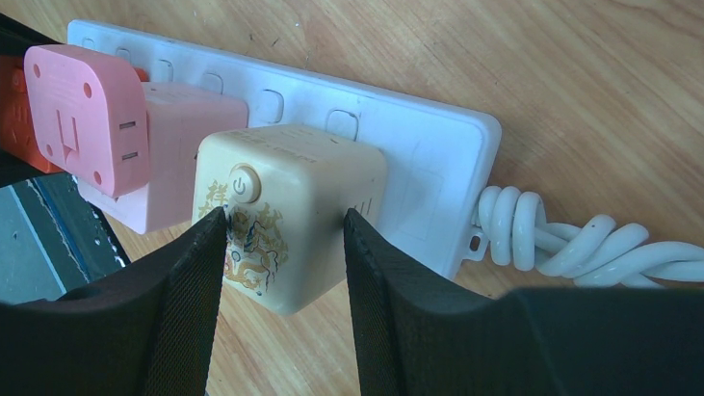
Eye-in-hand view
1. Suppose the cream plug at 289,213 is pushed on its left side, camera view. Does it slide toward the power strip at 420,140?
Yes
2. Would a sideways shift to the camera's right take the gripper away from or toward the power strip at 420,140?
Toward
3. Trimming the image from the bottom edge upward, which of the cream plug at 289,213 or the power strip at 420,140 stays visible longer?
The power strip
